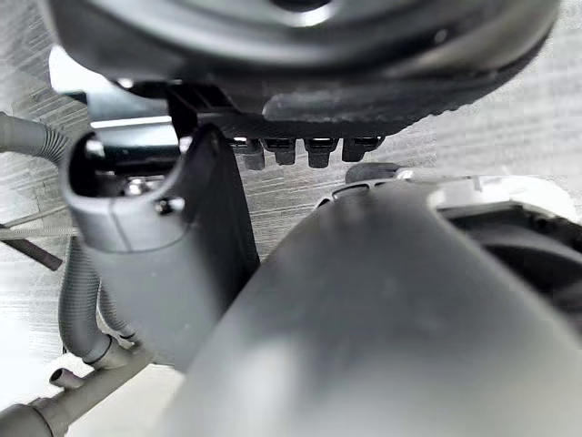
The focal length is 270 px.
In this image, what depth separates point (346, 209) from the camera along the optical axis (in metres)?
0.100

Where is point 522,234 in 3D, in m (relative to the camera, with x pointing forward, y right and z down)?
(0.076, 0.063, 0.003)

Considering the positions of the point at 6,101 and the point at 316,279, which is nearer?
the point at 316,279

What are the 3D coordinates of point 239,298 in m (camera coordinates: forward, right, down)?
(0.073, -0.015, 0.020)

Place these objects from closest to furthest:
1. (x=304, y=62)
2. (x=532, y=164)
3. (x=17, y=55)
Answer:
(x=304, y=62) < (x=532, y=164) < (x=17, y=55)

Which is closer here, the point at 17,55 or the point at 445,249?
the point at 445,249

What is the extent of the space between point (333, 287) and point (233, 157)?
40 mm

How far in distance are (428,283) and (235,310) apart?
0.047 meters

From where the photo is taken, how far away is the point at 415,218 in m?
0.084

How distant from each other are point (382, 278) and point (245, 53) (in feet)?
0.174

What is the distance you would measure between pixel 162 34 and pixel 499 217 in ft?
0.319

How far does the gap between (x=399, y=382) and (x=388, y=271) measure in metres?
0.025

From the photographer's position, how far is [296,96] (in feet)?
0.170

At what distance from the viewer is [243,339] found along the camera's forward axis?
2.39 inches

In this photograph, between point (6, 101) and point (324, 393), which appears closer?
point (324, 393)

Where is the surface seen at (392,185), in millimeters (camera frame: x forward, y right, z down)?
(118, 41, -16)

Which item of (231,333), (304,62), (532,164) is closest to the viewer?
(304,62)

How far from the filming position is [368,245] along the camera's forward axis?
7.6cm

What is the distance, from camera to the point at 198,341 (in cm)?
6.9

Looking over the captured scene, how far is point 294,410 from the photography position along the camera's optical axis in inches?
1.84

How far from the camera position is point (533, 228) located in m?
0.078

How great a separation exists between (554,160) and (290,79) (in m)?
0.610

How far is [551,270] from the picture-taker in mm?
63
